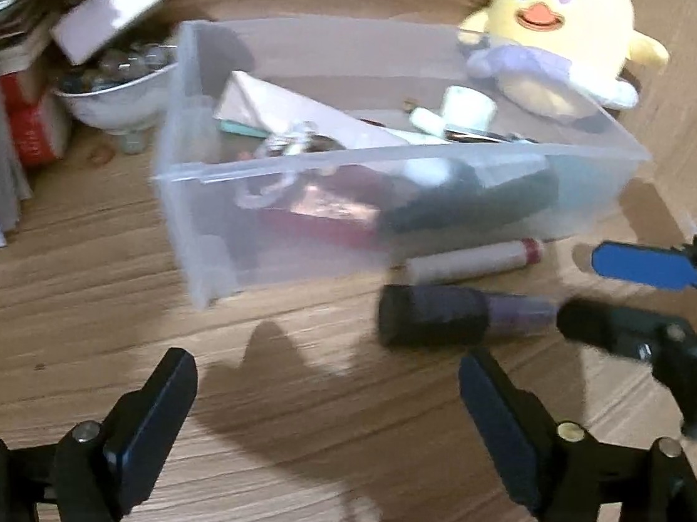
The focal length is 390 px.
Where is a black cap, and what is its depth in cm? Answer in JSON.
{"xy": [431, 313], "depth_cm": 14.8}
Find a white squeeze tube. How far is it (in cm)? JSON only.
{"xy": [455, 265], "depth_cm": 17.8}
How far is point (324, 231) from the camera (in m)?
0.152
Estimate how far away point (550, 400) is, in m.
0.148
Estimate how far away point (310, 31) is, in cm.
22.6
